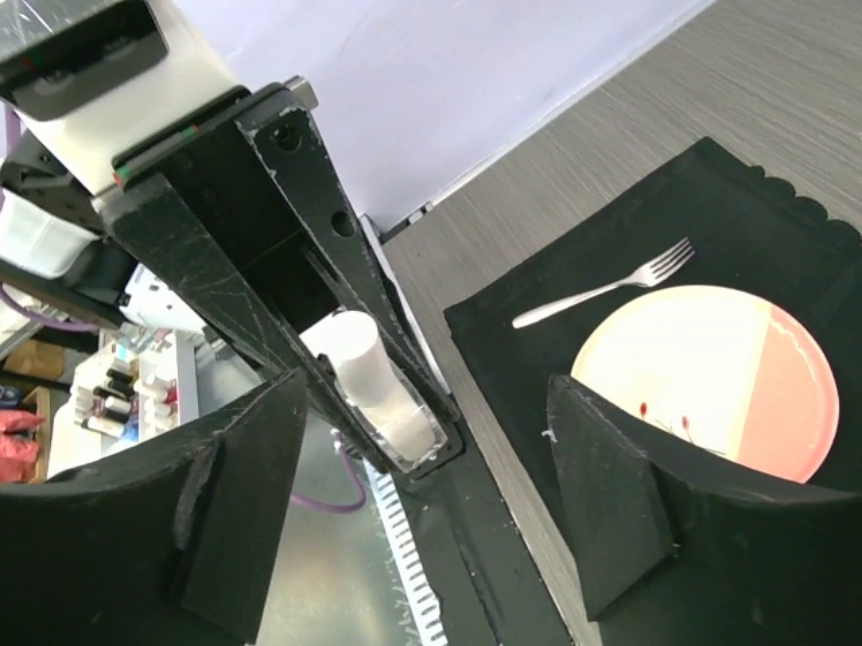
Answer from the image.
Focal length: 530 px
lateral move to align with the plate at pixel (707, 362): right: 241 millimetres
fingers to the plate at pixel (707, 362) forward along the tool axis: 185 millimetres
